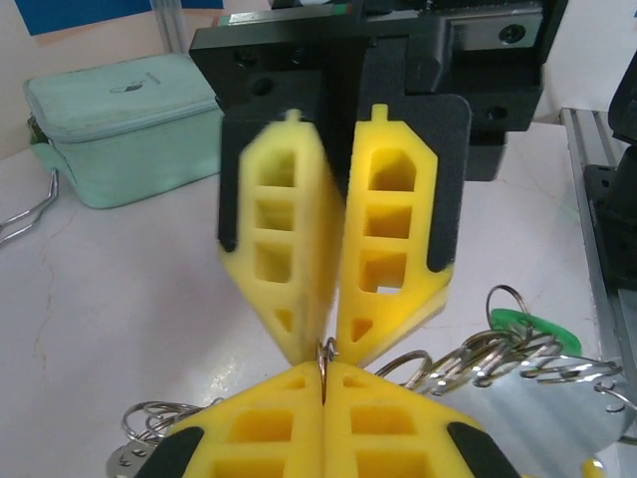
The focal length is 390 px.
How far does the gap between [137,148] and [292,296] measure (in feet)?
1.199

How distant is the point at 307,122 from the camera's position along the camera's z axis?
0.323ft

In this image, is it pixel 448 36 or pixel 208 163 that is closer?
pixel 448 36

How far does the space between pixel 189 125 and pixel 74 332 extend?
23.4 cm

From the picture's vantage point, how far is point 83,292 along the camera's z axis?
1.043 feet

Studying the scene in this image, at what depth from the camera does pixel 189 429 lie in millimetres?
65

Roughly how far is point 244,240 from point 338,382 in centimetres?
4.2

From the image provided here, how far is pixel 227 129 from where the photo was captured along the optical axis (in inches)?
4.05

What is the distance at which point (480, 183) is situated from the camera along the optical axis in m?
0.428

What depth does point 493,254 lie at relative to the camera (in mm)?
335

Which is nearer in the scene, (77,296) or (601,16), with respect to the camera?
(77,296)

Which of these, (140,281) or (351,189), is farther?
(140,281)

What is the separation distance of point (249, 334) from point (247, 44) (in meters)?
0.213

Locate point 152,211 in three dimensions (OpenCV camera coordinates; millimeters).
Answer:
(-176, -28, 412)

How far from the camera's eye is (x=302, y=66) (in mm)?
107

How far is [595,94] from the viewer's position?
577mm

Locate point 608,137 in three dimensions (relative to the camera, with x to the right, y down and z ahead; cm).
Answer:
(38.2, -13.3, 51.1)

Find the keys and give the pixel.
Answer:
[498, 348]
